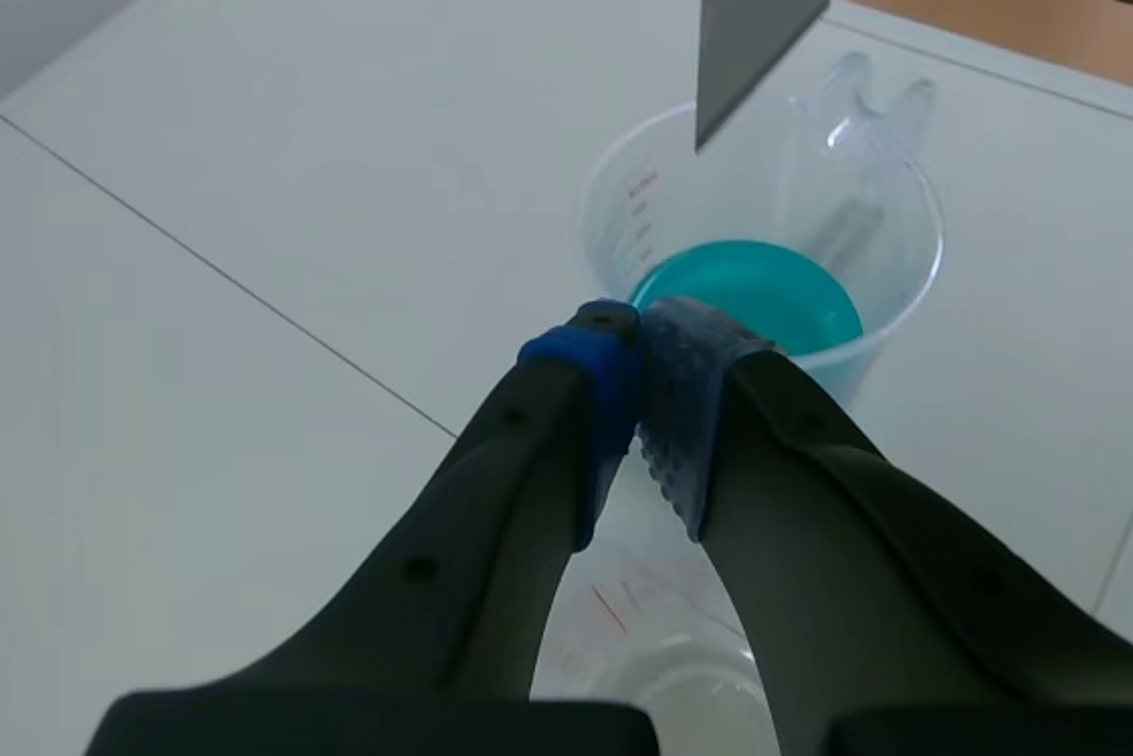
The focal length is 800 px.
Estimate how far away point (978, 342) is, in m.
0.282
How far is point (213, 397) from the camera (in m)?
0.318
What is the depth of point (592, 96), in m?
0.378
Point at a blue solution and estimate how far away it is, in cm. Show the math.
Location: (778, 292)
Endpoints: (663, 263), (860, 324)
Span in the image = √((860 - 663)² + (324 - 263)²) = 206 px
Actual span ≈ 6.7 cm
Distance = focal length · actual span / span in the image = 800 · 6.7 / 206 = 26.0 cm
